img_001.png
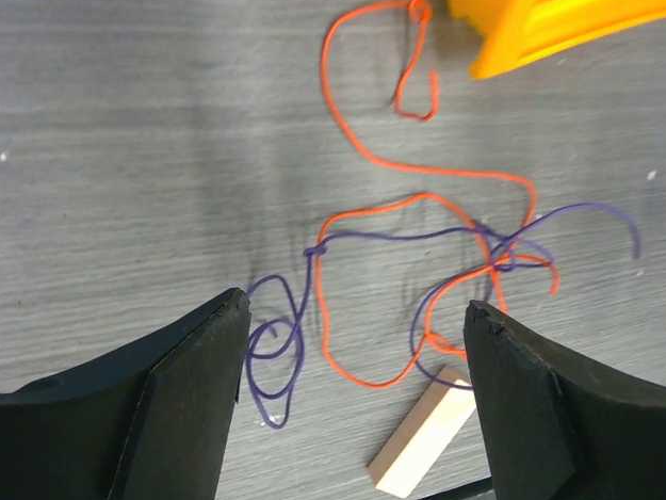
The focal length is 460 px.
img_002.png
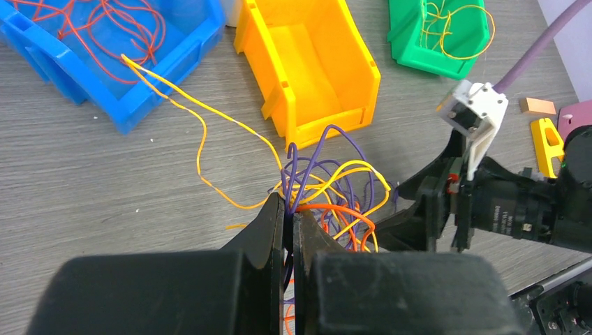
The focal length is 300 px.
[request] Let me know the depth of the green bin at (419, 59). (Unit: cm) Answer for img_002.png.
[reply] roughly 42.7 cm
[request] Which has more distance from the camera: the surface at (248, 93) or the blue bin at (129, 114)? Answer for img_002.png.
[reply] the surface at (248, 93)
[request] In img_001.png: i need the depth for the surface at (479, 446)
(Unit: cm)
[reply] roughly 28.1 cm
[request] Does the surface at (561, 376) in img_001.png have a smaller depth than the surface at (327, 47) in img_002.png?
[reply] yes
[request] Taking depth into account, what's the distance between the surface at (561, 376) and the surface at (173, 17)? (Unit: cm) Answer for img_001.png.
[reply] roughly 17.1 cm
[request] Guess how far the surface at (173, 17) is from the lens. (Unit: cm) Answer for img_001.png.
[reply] roughly 17.0 cm
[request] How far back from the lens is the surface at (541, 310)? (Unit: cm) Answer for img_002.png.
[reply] roughly 42.8 cm
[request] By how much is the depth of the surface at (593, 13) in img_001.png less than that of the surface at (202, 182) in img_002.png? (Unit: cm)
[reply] 14.6 cm
